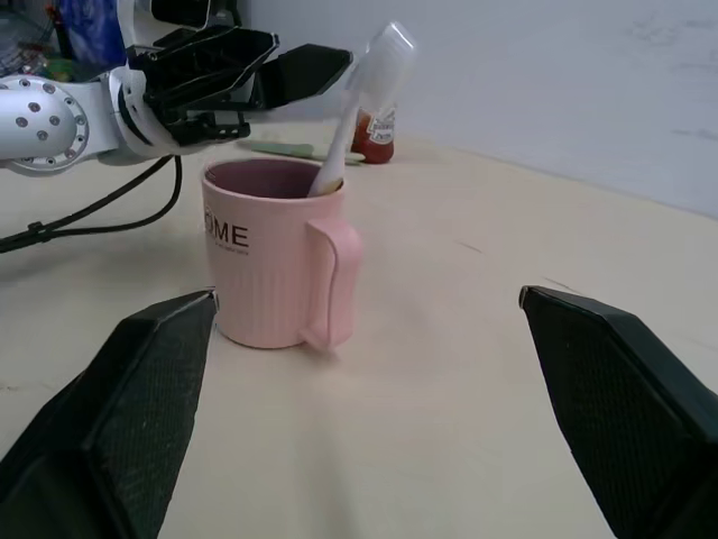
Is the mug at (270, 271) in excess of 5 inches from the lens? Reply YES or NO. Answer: YES
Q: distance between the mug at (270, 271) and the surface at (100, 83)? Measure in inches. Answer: approximately 6.8 inches
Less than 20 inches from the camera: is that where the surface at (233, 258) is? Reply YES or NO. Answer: YES
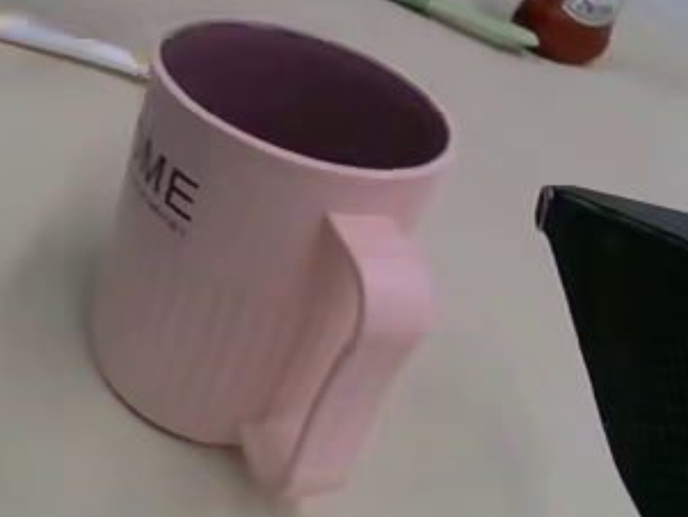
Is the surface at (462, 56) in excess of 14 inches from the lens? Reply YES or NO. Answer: YES
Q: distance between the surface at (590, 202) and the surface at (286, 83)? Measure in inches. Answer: approximately 6.6 inches
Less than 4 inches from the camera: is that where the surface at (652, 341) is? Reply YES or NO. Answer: YES
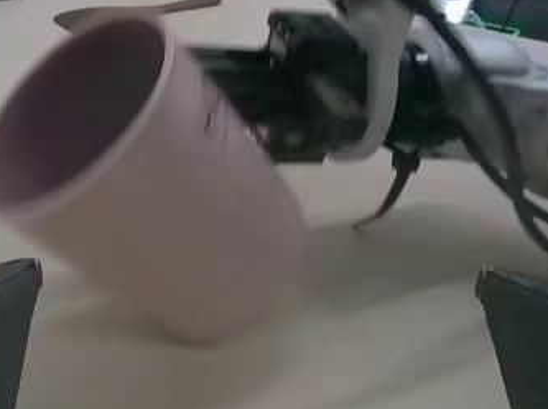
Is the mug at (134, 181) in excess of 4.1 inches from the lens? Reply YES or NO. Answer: YES
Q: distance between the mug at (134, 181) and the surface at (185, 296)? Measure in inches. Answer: approximately 2.3 inches
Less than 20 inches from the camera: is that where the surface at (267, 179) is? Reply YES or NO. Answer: YES
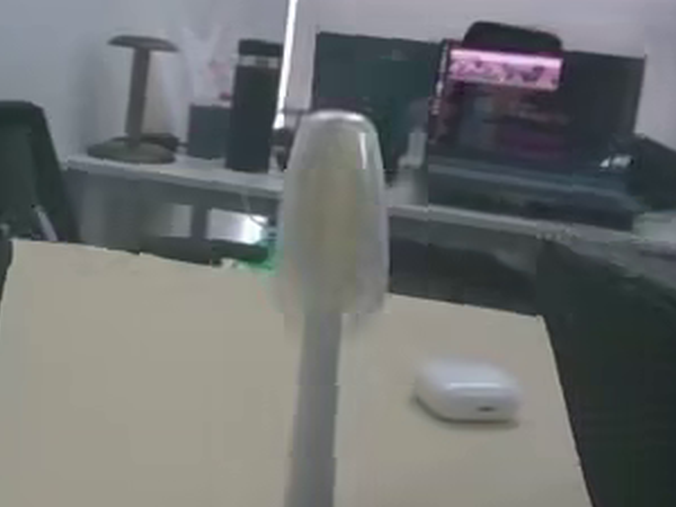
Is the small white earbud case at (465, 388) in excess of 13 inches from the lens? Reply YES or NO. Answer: YES
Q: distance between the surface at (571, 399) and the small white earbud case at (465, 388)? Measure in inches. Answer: approximately 17.1 inches
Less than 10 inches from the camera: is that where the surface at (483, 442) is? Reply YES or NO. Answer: NO
